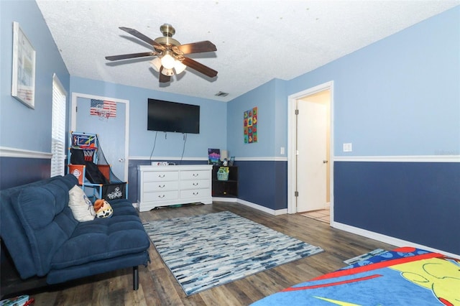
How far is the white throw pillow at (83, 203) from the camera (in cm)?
197.5
